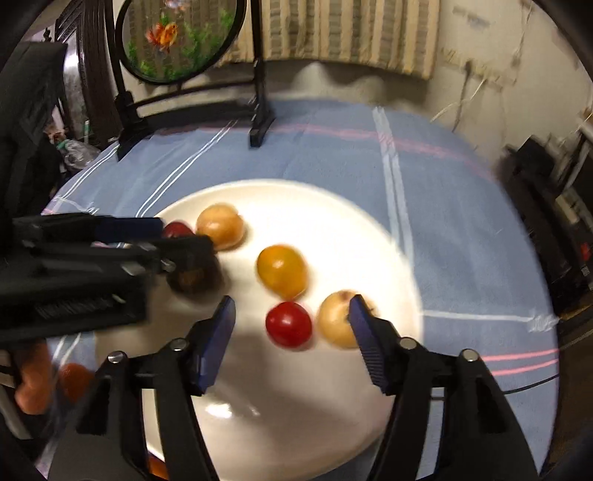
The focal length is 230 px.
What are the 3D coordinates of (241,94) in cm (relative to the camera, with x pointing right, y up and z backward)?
(-25.1, 70.7, -90.7)

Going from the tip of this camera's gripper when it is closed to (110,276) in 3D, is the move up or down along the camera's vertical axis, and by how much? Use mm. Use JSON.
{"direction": "up", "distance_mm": 26}

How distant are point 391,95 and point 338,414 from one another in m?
1.06

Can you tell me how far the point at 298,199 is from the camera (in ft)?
0.71

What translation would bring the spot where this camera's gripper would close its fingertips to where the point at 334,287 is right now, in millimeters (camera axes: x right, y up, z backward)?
(31, 0, -48)

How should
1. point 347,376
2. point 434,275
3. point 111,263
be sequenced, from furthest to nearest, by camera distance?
point 434,275
point 347,376
point 111,263

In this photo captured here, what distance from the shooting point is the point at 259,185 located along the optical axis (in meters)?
0.22

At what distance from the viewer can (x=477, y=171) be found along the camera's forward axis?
11.16 inches

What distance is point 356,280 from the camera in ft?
0.57

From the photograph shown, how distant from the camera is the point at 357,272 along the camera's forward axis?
17.8cm

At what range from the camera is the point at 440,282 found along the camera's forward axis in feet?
0.56

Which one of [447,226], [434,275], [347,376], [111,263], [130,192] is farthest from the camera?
[130,192]

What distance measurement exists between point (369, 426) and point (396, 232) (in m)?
0.18

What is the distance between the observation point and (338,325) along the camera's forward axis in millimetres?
135

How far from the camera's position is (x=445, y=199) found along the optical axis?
0.24 metres

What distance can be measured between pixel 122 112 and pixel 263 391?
0.59 m

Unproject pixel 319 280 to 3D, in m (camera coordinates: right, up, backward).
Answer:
(0.021, -0.031, -0.183)

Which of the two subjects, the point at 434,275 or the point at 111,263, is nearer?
the point at 111,263

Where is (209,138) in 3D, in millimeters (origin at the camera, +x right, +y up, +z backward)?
(-161, 200, -387)

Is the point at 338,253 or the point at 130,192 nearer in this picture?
the point at 338,253

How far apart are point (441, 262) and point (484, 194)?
0.591 feet

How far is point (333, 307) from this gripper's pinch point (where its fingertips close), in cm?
2.7

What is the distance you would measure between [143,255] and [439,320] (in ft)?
0.67

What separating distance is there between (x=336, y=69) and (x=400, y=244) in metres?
0.91

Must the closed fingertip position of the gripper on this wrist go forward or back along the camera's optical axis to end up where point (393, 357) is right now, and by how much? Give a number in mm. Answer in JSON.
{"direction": "back", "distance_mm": 59}

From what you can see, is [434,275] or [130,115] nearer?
[434,275]

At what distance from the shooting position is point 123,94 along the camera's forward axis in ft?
1.08
